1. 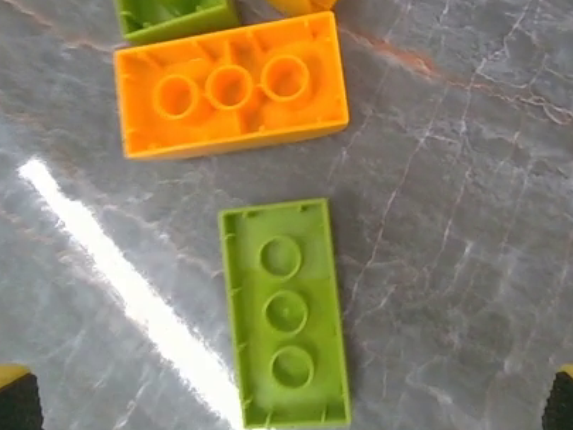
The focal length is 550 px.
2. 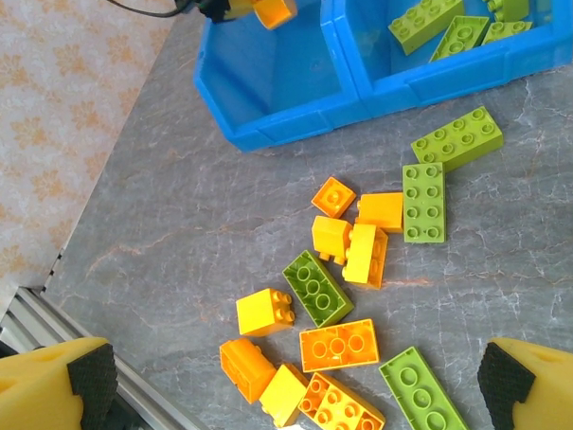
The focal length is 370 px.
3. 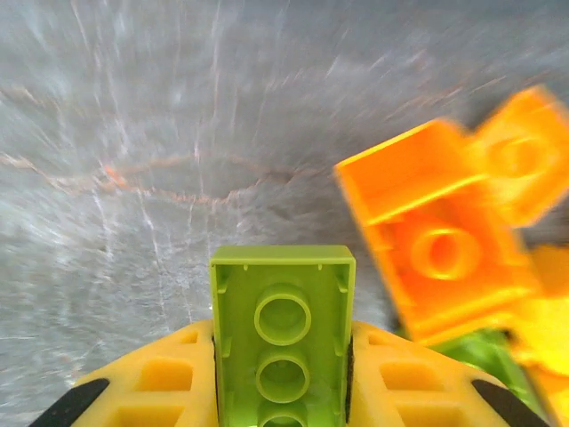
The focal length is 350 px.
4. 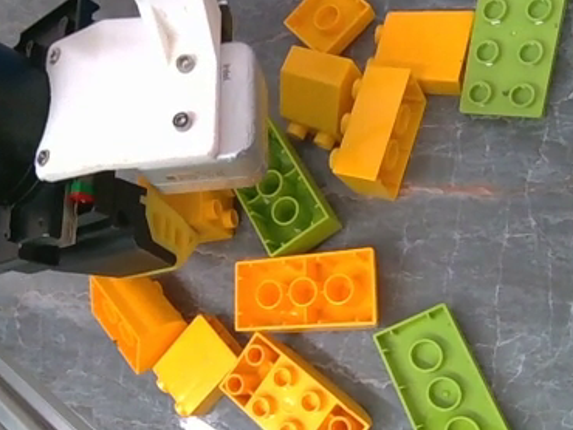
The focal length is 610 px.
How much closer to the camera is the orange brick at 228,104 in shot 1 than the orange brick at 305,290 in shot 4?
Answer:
10.5 centimeters.
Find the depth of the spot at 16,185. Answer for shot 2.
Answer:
About 62.3 centimeters.
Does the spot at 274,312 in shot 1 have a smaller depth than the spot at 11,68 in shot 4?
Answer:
Yes.
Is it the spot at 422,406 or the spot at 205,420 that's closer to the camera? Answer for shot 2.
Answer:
The spot at 422,406.
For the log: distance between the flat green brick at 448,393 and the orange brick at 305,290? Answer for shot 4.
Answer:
About 7.1 centimeters.
